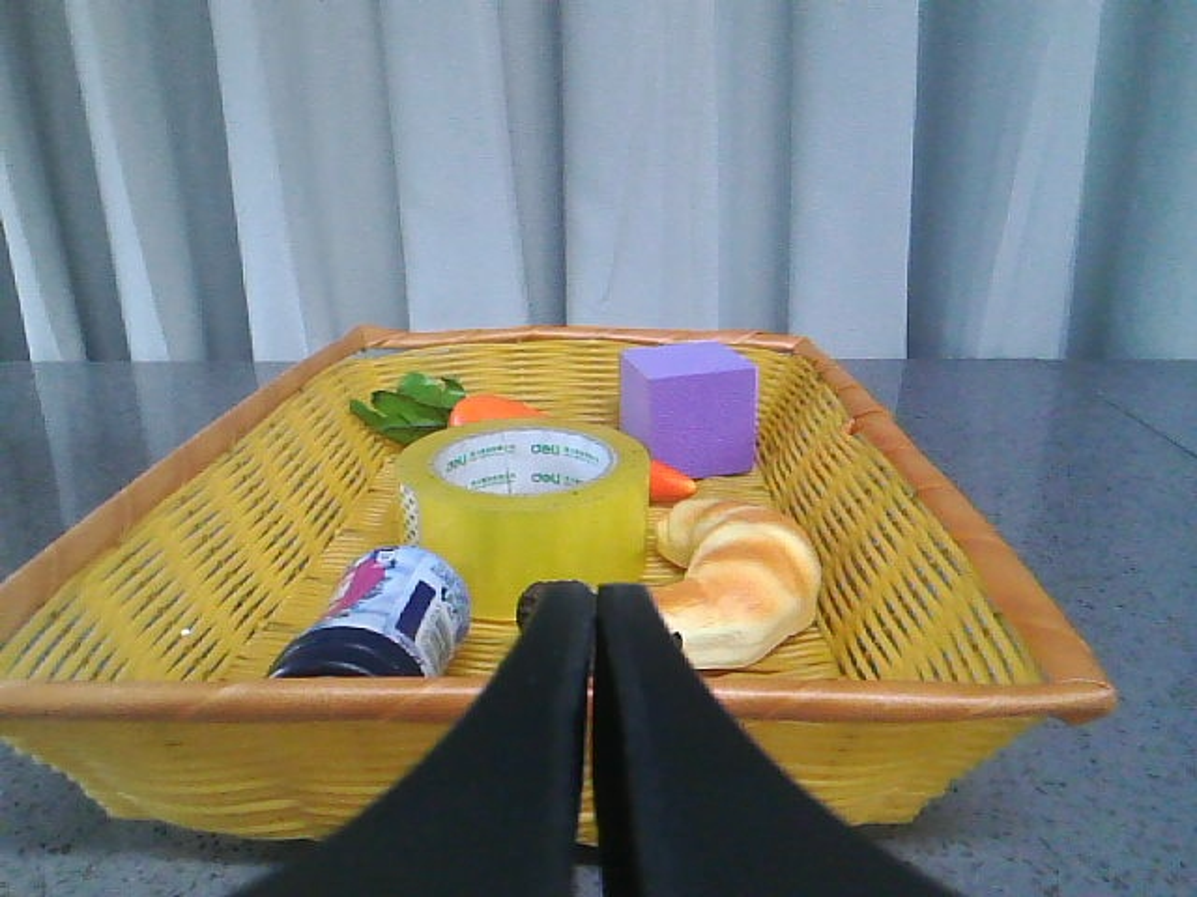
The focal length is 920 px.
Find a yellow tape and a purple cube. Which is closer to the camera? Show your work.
Yellow tape: at (526, 501), depth ≈ 35.6 cm
Purple cube: at (691, 404), depth ≈ 47.8 cm
Depths: 35.6 < 47.8
Closer: yellow tape
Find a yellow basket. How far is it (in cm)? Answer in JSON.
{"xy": [171, 563], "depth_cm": 31.3}
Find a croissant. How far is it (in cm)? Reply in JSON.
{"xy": [739, 578], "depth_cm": 32.2}
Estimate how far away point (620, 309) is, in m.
0.74
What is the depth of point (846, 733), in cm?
21.2
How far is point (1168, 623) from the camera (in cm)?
37.1
